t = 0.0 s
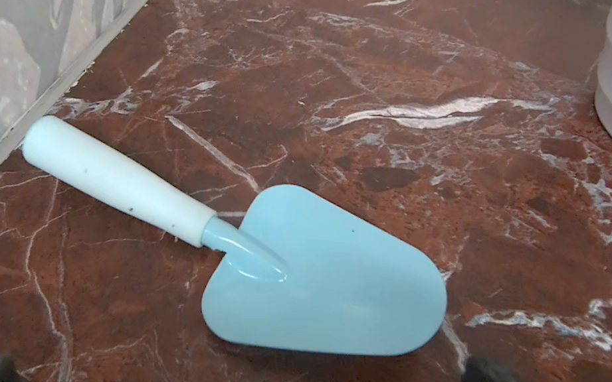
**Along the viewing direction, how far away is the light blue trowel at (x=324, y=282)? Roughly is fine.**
19 cm

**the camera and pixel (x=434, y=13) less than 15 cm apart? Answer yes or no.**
no

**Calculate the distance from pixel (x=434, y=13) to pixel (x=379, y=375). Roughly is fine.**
24 cm

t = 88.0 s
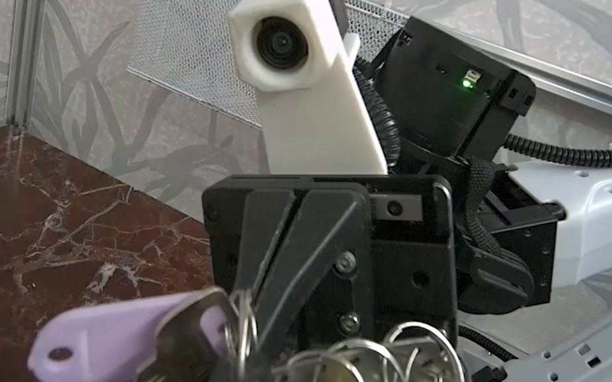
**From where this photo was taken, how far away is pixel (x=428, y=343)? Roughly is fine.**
17 cm

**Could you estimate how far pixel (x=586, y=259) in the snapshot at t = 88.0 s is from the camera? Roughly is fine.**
30 cm

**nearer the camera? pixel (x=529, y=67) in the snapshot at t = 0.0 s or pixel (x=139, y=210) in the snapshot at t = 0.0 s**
pixel (x=139, y=210) in the snapshot at t = 0.0 s

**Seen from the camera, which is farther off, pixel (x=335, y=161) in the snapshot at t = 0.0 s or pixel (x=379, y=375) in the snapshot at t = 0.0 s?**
pixel (x=335, y=161) in the snapshot at t = 0.0 s

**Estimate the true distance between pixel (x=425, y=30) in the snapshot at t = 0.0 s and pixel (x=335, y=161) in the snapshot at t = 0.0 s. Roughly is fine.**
13 cm

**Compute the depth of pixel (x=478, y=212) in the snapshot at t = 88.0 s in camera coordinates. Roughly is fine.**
28 cm

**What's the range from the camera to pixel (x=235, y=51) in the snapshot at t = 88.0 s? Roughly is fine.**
16 cm

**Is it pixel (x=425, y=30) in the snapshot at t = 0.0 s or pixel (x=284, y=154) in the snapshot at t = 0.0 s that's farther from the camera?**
pixel (x=425, y=30) in the snapshot at t = 0.0 s

